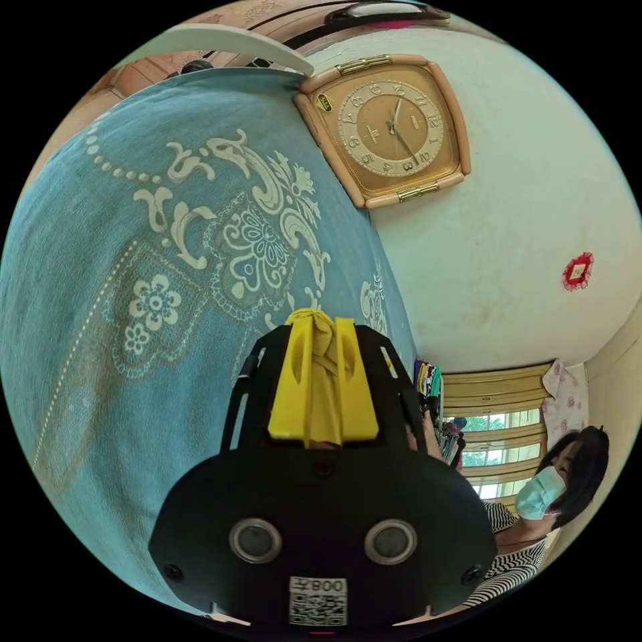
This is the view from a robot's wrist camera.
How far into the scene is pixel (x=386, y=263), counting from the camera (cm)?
80.3 cm.

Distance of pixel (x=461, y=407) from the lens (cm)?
174.4 cm.

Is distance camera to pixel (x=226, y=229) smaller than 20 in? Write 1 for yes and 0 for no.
1

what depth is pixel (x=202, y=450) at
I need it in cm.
13.0 cm.

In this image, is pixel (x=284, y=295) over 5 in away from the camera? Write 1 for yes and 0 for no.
1

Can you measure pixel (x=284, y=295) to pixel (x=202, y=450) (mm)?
205 mm.

